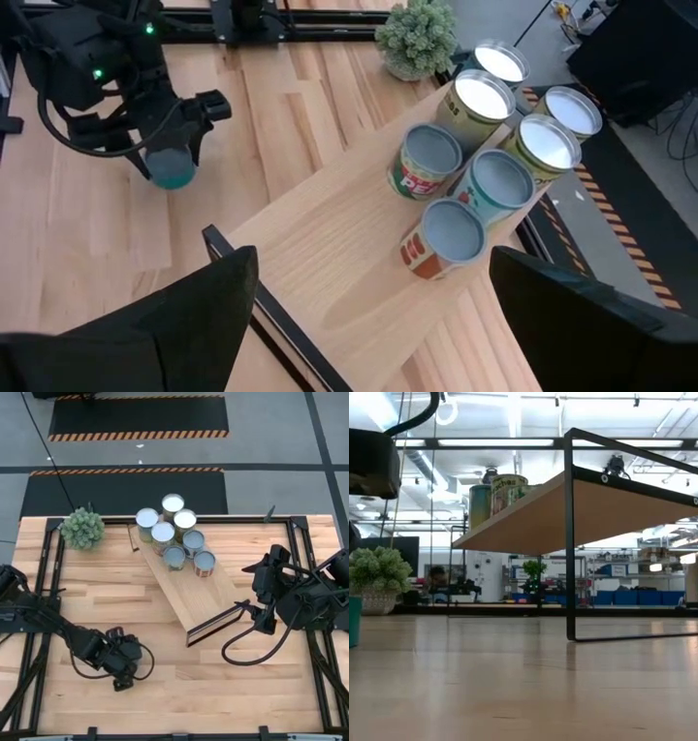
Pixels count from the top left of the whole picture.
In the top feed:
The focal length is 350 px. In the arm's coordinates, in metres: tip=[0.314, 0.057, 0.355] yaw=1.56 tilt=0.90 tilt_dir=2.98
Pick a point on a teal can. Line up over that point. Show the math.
Teal can: pixel (170, 169)
Where the gripper would land: (313, 344)
Error right in the picture ~ -0.184 m
Error up in the picture ~ 0.222 m
Picture right, in the arm's axes = (cos(yaw), sin(yaw)) = (cos(1.56), sin(1.56)) = (0.011, 1.000)
Picture up, in the arm's axes = (-sin(yaw), cos(yaw)) = (-1.000, 0.011)
Move = error right * picture right + error up * picture up = -0.184 * (0.011, 1.000) + 0.222 * (-1.000, 0.011) = (-0.224, -0.182) m
Goal = tip + move = (0.314, 0.057) + (-0.224, -0.182) = (0.090, -0.125) m
Distance to move = sqrt((-0.224)**2 + (-0.182)**2) = 0.289 m
Already lined up (within 0.02 m)? 0.289 >= 0.02, so no
